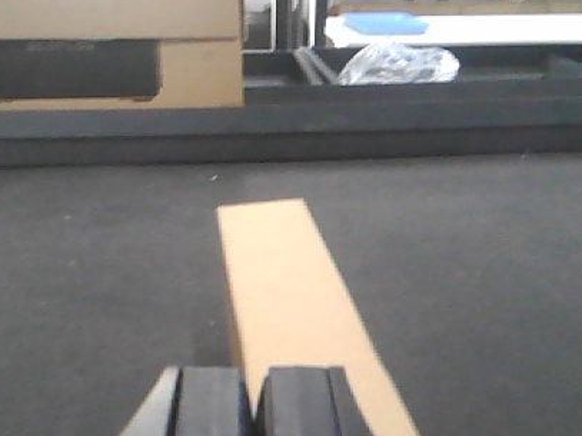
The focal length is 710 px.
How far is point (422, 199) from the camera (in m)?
0.824
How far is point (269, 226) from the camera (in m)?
0.397
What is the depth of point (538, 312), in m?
0.592
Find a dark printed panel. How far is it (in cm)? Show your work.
Position in the image: (62, 70)
Endpoints: (61, 40), (61, 97)
Apparent span = 97 - 40 = 57 px
Real span ≈ 7.2 cm
Distance from the camera = focal length × real span / apparent span = 710 × 7.2 / 57 = 89.7 cm
